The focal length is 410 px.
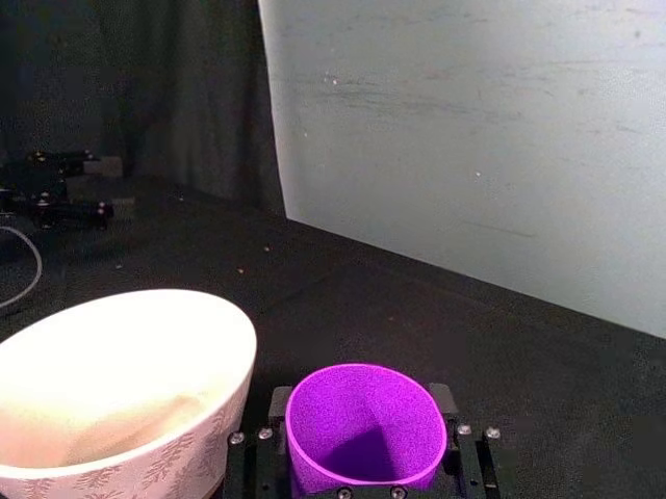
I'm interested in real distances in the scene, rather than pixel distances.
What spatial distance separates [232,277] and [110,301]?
19.4 cm

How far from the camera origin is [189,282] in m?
0.44

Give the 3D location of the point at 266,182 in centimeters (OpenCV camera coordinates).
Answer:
(-14.6, -15.1, 91.5)

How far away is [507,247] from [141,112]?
2.497ft

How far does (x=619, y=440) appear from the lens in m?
0.26

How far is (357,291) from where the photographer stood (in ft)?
1.36

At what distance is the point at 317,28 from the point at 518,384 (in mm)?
775

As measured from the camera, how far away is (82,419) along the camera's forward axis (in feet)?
0.78

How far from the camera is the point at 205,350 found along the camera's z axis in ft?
0.85

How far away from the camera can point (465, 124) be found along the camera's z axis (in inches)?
27.33

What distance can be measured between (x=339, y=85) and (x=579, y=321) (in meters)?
0.65

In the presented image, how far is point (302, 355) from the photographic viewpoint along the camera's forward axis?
0.33m

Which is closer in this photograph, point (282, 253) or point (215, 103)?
point (282, 253)

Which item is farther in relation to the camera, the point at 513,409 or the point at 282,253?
the point at 282,253

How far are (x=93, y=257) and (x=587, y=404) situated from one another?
51.6 cm

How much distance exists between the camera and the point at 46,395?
0.22 m

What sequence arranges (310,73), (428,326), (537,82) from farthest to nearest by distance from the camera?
(310,73), (537,82), (428,326)

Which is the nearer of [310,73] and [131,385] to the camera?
[131,385]

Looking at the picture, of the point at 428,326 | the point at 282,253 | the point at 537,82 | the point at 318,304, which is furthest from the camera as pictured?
the point at 537,82

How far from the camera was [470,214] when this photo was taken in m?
0.74

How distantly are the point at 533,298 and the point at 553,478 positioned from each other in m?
0.20

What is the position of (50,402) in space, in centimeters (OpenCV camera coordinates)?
(-15.5, 8.4, 22.3)

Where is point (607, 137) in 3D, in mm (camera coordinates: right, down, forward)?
(387, -159, 572)
